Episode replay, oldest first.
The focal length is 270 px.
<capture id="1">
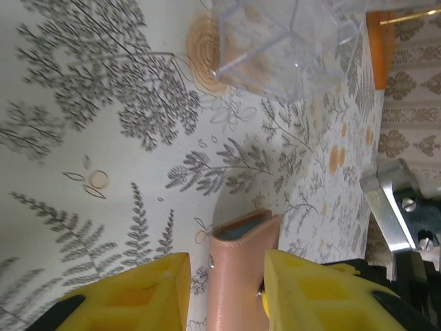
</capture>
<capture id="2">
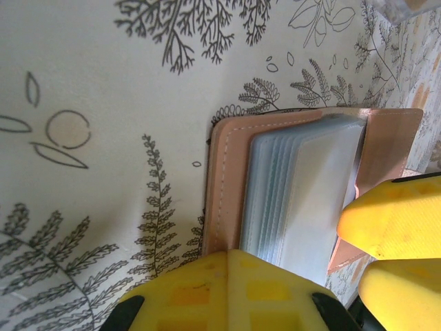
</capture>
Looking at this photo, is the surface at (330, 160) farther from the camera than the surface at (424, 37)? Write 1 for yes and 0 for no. 0
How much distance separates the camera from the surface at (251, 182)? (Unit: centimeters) Around 8.3 cm.
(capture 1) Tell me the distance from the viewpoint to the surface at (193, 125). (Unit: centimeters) Close to 14.5 cm.
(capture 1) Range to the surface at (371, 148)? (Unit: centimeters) The surface at (371, 148) sits about 55.8 cm away.
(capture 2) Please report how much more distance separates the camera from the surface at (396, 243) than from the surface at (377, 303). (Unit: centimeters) Roughly 3.7 cm farther from the camera.
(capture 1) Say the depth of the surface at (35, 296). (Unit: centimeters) I'd say 9.3 cm.
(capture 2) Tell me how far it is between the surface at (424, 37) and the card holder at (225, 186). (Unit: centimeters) I get 23.0 cm.
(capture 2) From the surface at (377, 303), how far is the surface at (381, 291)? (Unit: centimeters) That's roughly 0.5 cm.
